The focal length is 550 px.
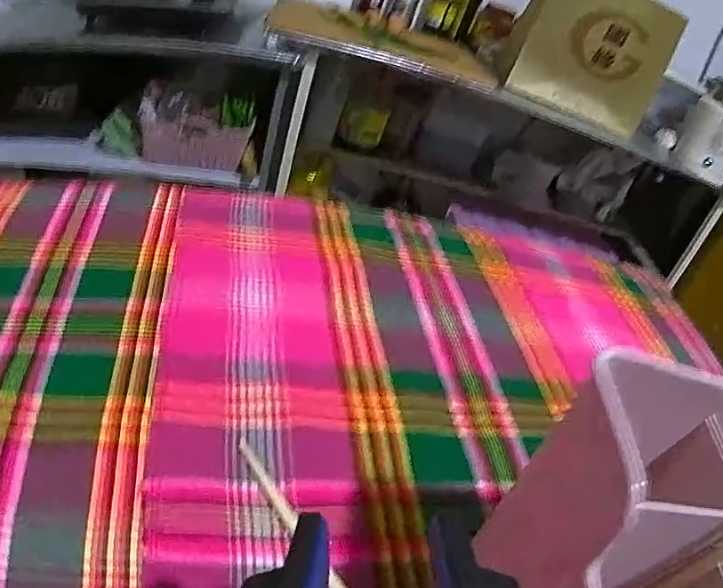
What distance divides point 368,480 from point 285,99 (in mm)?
849

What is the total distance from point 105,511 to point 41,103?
1091 mm

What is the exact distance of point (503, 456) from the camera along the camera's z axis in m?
0.300

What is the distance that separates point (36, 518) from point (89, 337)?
116 mm

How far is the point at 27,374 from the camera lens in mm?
255

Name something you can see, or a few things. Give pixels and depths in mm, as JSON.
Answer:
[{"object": "holder", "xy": [561, 515], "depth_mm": 153}]

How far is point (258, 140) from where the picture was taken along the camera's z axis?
3.443ft

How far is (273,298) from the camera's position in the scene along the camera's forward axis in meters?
0.351

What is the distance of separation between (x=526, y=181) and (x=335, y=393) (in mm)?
1259

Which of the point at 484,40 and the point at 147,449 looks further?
the point at 484,40

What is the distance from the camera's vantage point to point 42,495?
0.206 meters

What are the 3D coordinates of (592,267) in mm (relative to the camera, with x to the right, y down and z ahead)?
(236, -34, 530)

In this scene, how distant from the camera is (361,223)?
1.508ft

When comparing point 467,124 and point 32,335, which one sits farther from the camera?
point 467,124

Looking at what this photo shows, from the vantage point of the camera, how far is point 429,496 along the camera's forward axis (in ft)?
0.869

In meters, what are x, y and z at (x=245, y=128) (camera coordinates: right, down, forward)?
(-0.221, -0.322, 1.005)

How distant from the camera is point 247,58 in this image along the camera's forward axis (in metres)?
0.879

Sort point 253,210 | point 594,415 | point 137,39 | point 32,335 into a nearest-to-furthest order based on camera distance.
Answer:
point 594,415 → point 32,335 → point 253,210 → point 137,39
